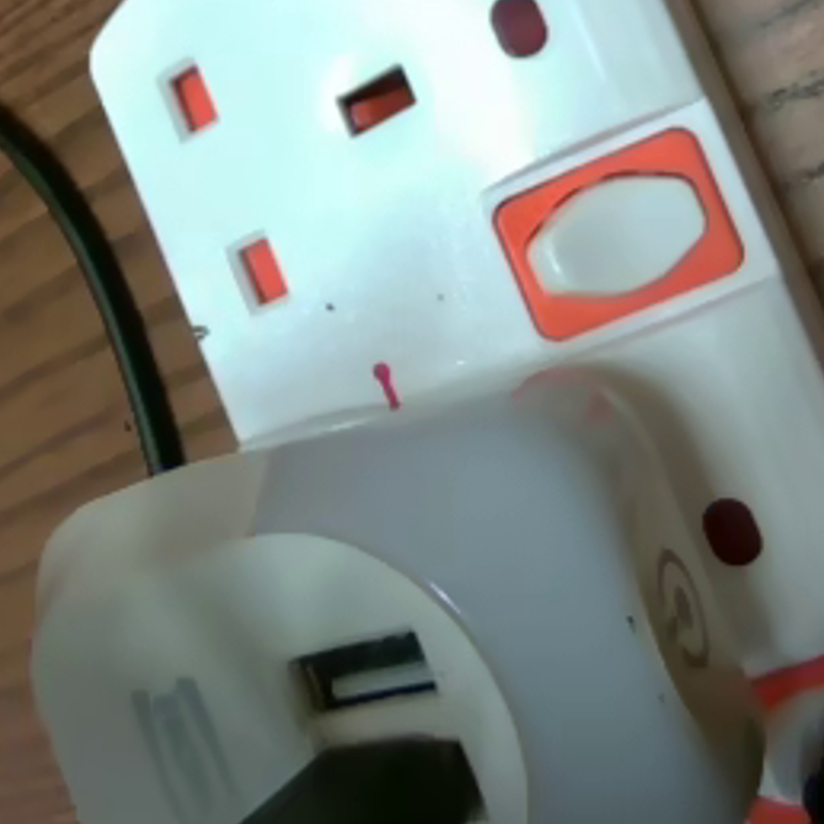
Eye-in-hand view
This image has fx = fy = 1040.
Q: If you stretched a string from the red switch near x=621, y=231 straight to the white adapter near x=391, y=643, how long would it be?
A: About 47 millimeters apart.
